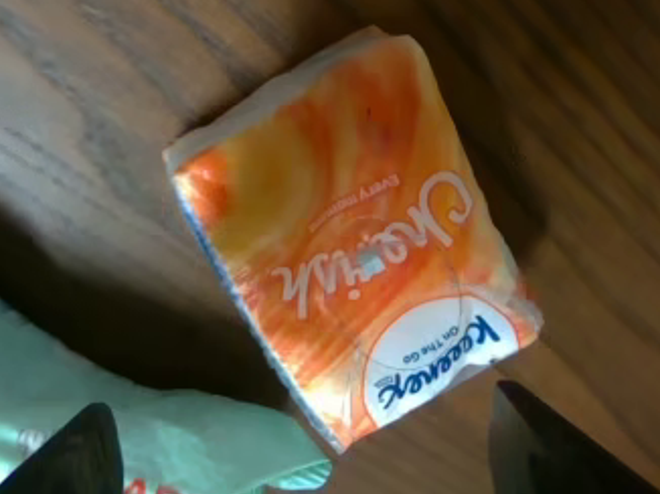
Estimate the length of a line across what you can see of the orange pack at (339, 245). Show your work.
True size ≈ 5.1 cm
Edge pixels: (240, 303), (470, 171)
Size in pixels = √((470 - 240)² + (303 - 171)²) = 265 px
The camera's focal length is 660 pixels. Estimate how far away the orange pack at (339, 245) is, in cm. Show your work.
Depth = focal length · true size / size in pixels = 660 · 5.1 / 265 = 12.7 cm
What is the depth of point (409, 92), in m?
0.12
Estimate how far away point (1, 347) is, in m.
0.13
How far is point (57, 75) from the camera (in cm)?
13.6
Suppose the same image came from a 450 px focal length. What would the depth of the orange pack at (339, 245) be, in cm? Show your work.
Depth = focal length · true size / size in pixels = 450 · 5.1 / 265 = 8.7 cm
